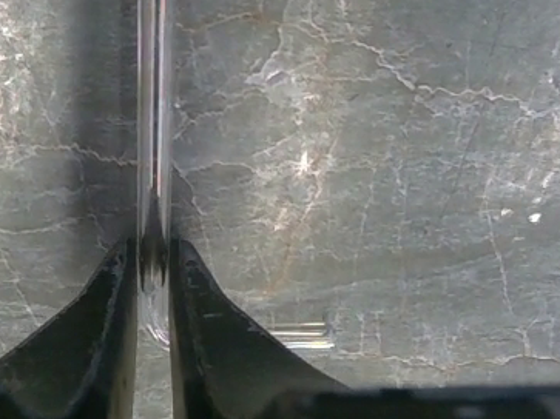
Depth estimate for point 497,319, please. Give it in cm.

approx. 17.7 cm

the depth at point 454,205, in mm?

approx. 157 mm

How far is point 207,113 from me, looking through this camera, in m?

approx. 0.135 m

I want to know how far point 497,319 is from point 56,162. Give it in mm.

approx. 114 mm

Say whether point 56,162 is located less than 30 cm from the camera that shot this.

yes

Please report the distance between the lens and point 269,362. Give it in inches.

approx. 3.3 in

